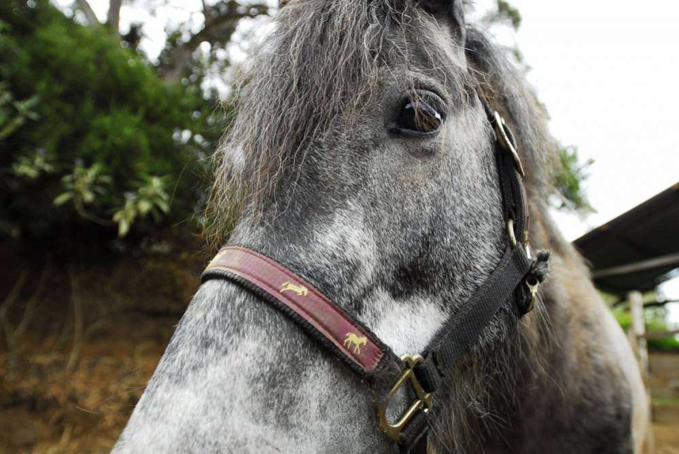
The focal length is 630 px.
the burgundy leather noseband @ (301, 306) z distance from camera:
17.1 inches
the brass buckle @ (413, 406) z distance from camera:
18.3 inches
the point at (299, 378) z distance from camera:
16.8 inches
